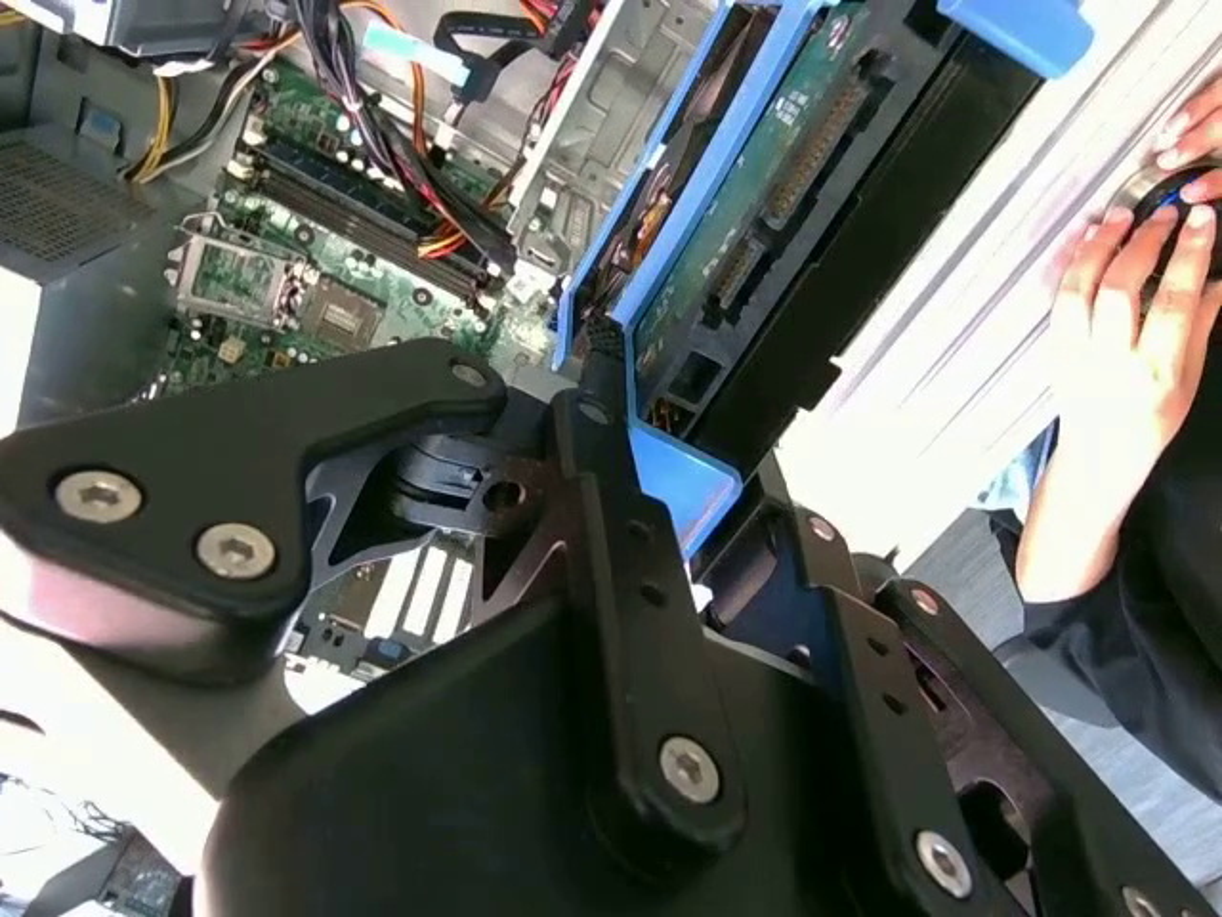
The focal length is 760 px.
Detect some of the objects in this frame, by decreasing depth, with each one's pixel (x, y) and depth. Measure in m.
green motherboard: [264, 287], 0.457 m
green circuit board: [760, 174], 0.120 m

